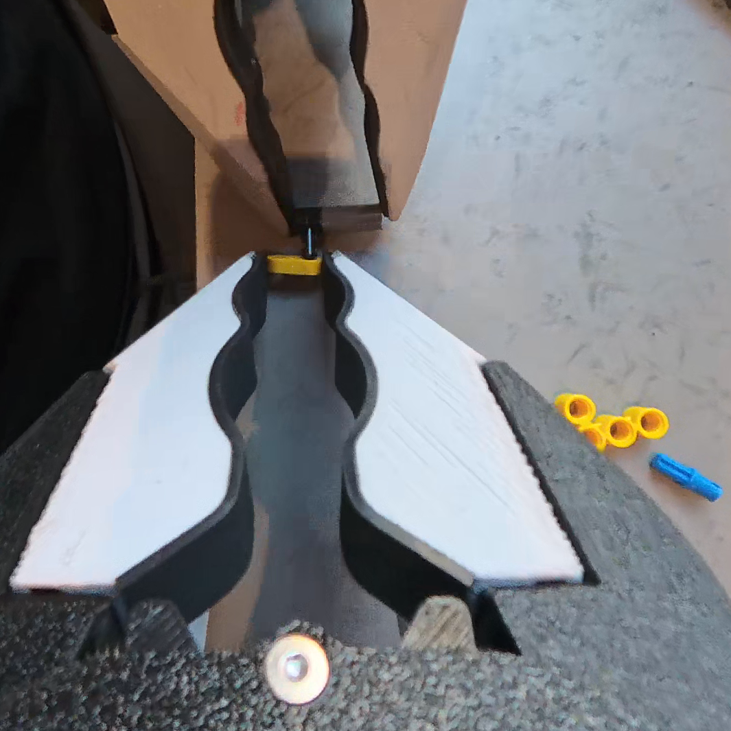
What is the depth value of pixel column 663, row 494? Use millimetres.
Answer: roughly 160 millimetres
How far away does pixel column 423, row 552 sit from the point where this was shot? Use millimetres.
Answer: roughly 70 millimetres
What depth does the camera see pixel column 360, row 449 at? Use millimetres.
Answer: roughly 82 millimetres
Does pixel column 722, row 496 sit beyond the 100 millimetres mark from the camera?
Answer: yes
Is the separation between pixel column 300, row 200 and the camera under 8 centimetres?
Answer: no
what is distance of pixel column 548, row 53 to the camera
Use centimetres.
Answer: roughly 15.8 centimetres
